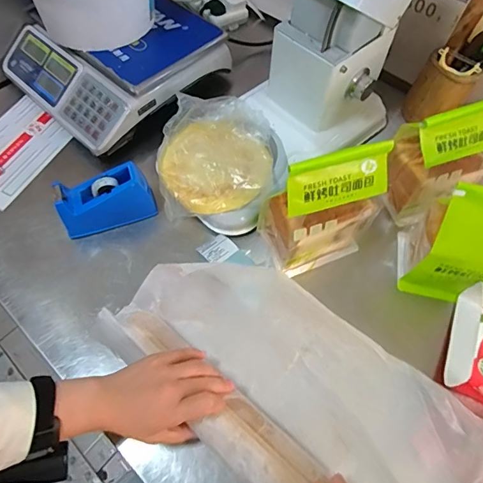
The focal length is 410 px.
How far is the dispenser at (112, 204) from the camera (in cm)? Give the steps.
Edge pixels: (57, 213), (150, 186)
Actual size ~ 15.0 cm
Size in pixels = sqrt((150 - 57)**2 + (213 - 186)**2) = 97 px
Distance = focal length * actual size / size in pixels = 410 * 15.0 / 97 = 63.4 cm
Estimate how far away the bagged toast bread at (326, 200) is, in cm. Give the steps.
Edge pixels: (259, 228), (387, 177)
Actual size ~ 19.2 cm
Size in pixels = sqrt((387 - 259)**2 + (228 - 177)**2) = 138 px
Distance = focal length * actual size / size in pixels = 410 * 19.2 / 138 = 57.0 cm
